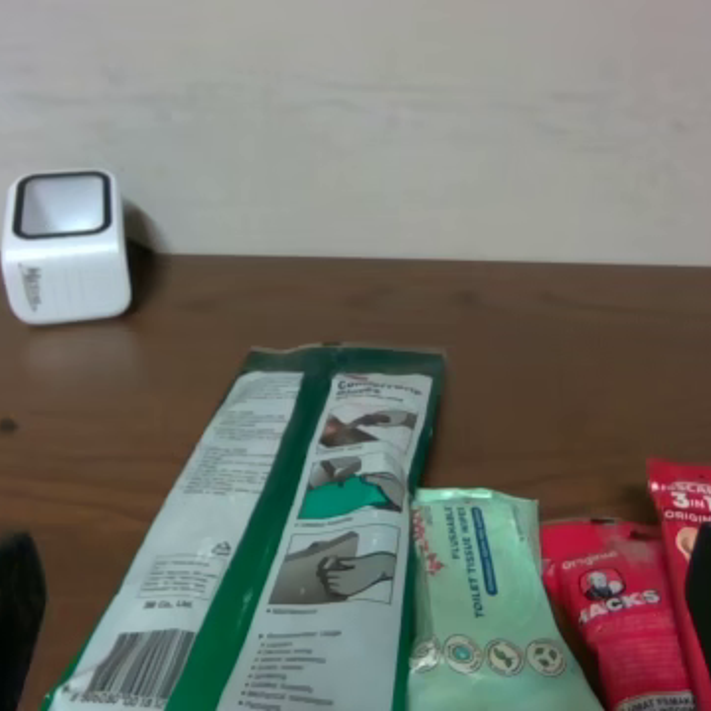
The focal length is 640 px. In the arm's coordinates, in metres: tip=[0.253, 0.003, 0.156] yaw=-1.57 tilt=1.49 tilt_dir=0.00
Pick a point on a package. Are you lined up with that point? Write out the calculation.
Package: pixel (253, 619)
Going straight down, the gripper lands: below the picture
Error right in the picture ≈ -0.042 m
Error up in the picture ≈ 0.103 m
Picture right, in the arm's axes = (cos(yaw), sin(yaw)) = (cos(-1.57), sin(-1.57)) = (0.001, -1.000)
Picture up, in the arm's axes = (-sin(yaw), cos(yaw)) = (1.000, 0.001)
Move = error right × picture right + error up × picture up = -0.042 × (0.001, -1.000) + 0.103 × (1.000, 0.001) = (0.103, 0.042) m
New position = tip + move = (0.253, 0.003) + (0.103, 0.042) = (0.356, 0.045) m
Distance to move = √(0.103² + 0.042²) = 0.111 m
Lined up (within 0.02 m)? 0.111 ≥ 0.02, so no
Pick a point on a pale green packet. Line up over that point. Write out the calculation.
Pale green packet: pixel (490, 658)
Going straight down, the gripper lands: below the picture
Error right in the picture ≈ 0.047 m
Error up in the picture ≈ 0.081 m
Picture right, in the arm's axes = (cos(yaw), sin(yaw)) = (cos(-1.57), sin(-1.57)) = (0.001, -1.000)
Picture up, in the arm's axes = (-sin(yaw), cos(yaw)) = (1.000, 0.001)
Move = error right × picture right + error up × picture up = 0.047 × (0.001, -1.000) + 0.081 × (1.000, 0.001) = (0.081, -0.047) m
New position = tip + move = (0.253, 0.003) + (0.081, -0.047) = (0.334, -0.044) m
Distance to move = √(0.081² + (-0.047)²) = 0.094 m
Lined up to begin with (within 0.02 m)? 0.094 ≥ 0.02, so no
